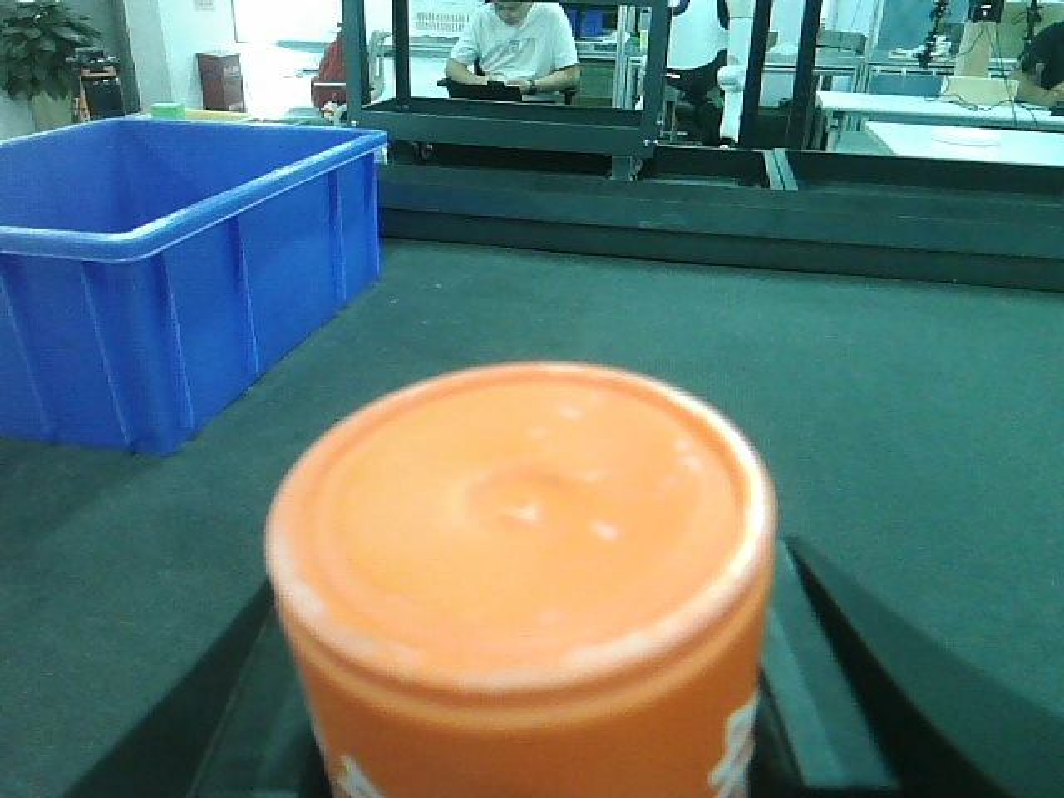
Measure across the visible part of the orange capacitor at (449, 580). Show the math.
Actual size: about 4.7 cm
Opposite edges: (271, 580), (772, 580)
Size in the image = 772 - 271 = 501 px
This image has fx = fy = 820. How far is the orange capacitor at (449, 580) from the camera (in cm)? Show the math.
Depth = focal length * actual size / size in the image = 820 * 4.7 / 501 = 7.7 cm
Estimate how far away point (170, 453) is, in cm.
61.9
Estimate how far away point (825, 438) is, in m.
0.664
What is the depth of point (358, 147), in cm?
86.5
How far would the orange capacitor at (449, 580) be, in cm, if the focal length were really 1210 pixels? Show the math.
Depth = focal length * actual size / size in the image = 1210 * 4.7 / 501 = 11.4 cm
